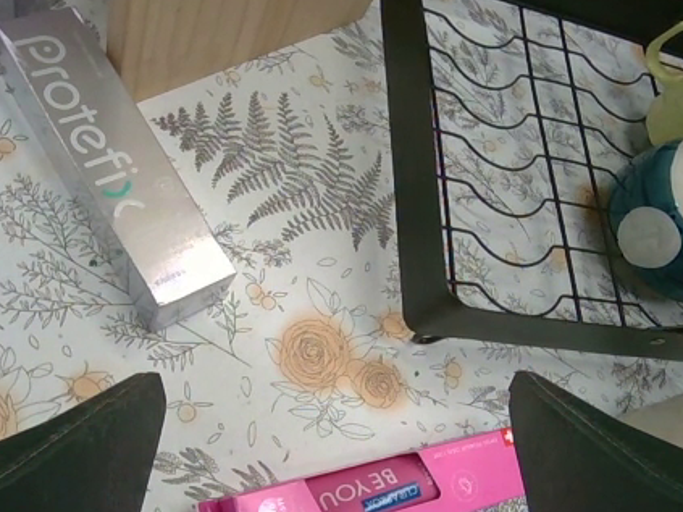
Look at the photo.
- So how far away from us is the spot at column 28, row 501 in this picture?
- 8.3 centimeters
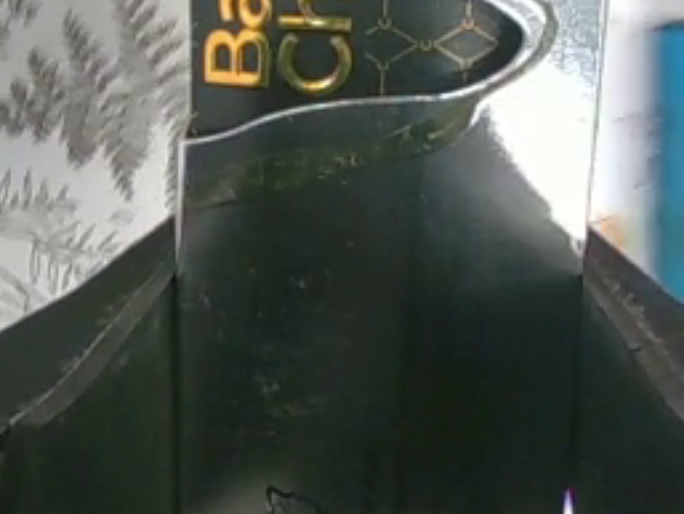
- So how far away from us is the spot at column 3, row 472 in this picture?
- 7.7 centimeters
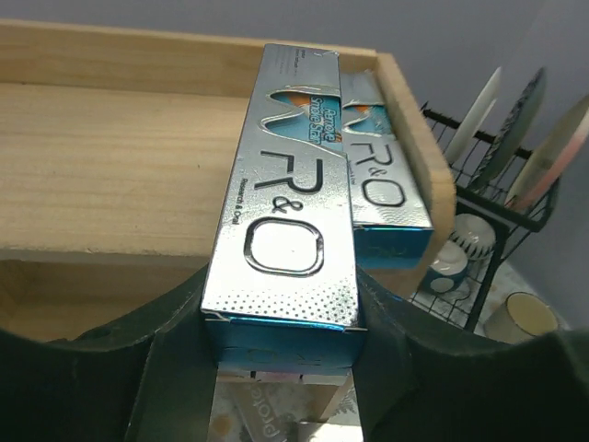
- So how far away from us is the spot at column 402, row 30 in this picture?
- 66.3 centimeters
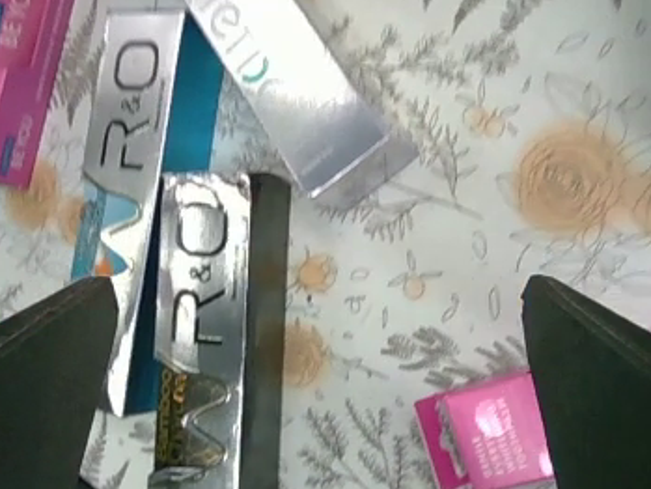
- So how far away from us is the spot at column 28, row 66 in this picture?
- 39.3 centimeters
